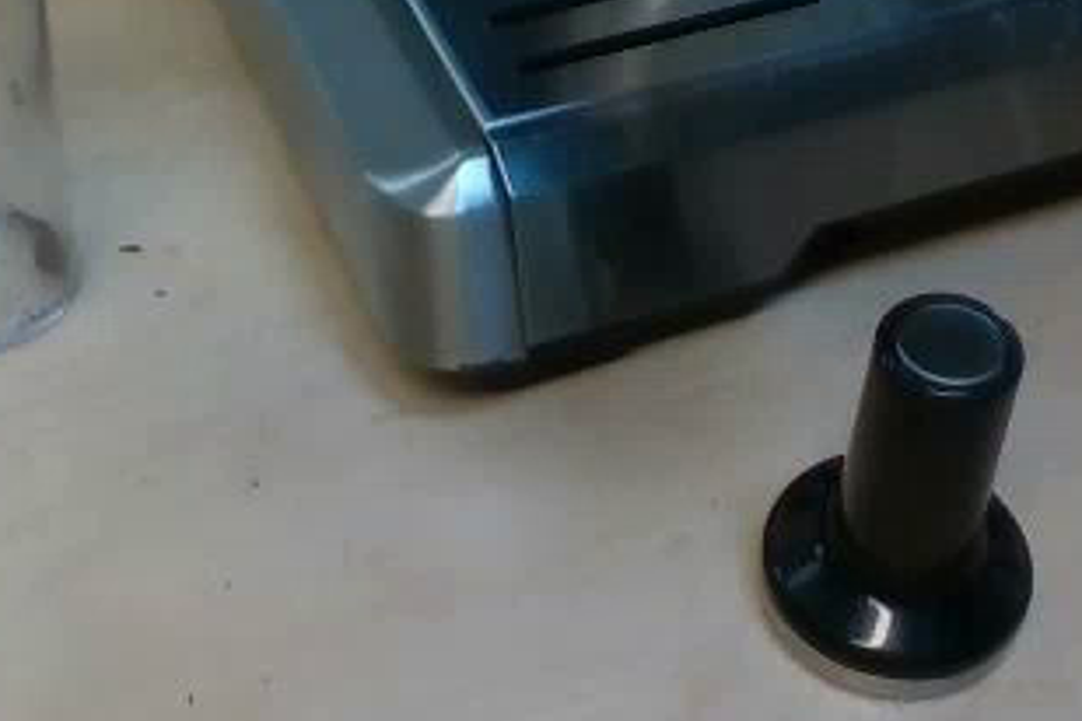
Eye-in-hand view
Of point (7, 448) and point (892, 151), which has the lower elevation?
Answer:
point (7, 448)
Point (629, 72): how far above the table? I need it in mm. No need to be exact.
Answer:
57
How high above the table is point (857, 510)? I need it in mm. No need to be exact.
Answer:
31
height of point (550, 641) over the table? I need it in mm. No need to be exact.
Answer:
0
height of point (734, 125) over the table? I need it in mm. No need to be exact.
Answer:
53
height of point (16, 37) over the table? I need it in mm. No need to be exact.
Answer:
75
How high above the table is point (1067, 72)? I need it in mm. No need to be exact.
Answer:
45
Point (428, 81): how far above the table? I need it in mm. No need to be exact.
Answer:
56
